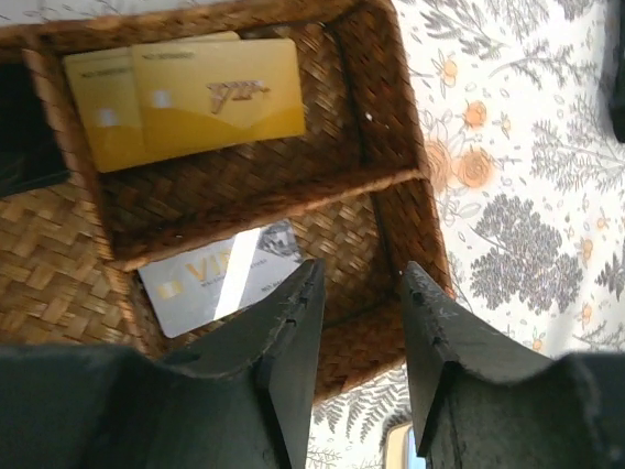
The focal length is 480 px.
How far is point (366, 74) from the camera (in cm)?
26.7
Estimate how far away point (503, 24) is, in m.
0.345
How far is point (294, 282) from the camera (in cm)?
11.9
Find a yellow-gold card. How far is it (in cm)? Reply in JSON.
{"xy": [220, 100], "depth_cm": 25.3}
